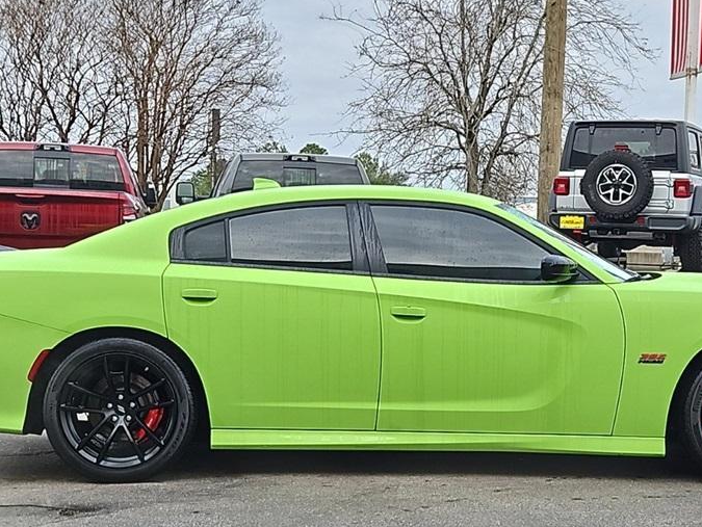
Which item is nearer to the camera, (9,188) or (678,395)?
(678,395)

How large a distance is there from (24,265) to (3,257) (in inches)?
7.5

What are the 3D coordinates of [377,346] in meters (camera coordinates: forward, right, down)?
(5.71, 0.13, 0.40)

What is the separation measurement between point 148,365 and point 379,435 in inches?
45.8

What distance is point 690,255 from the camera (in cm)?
1515

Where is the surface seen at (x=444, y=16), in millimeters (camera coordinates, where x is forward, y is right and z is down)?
(24017, 1899, -5002)

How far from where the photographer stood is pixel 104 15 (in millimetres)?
31610

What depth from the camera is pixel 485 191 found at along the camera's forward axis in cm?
2517

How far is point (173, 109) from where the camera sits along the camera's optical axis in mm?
32792

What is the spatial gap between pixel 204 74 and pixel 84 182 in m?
20.3

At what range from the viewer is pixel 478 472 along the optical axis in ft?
19.8

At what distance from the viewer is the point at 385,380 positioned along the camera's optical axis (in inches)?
225

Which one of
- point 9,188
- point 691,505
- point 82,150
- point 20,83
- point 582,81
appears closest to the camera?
point 691,505

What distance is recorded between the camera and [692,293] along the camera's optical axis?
18.9ft

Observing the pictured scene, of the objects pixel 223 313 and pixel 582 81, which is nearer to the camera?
pixel 223 313

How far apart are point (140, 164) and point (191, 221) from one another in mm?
26954

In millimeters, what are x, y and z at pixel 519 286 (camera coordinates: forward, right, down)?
(5792, 832, 112)

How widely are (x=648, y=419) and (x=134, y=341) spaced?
2529 mm

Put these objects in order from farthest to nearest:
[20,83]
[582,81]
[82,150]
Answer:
[20,83] → [582,81] → [82,150]

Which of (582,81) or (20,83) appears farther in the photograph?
(20,83)

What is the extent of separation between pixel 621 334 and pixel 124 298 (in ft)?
7.92

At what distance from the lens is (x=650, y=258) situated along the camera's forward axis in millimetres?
19373

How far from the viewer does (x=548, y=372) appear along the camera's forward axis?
5.70m
